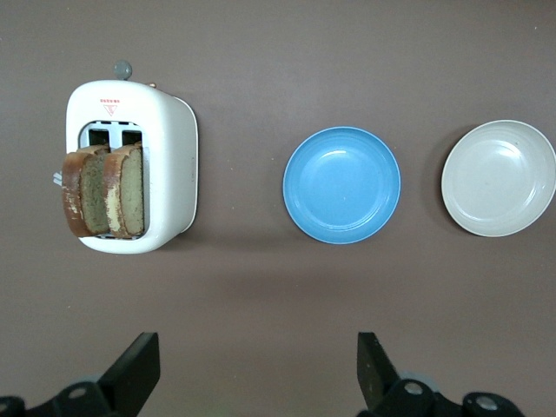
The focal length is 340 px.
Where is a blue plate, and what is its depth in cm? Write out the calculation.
Pixel: (342, 182)
Edges: (283, 185), (400, 185)
Size in the image = 400 - 283 = 117 px
True size: about 19.7 cm
Distance from the camera = focal length * true size / size in the image = 340 * 19.7 / 117 = 57.2 cm
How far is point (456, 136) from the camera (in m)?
0.576
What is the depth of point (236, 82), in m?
0.561
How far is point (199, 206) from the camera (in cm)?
59.6
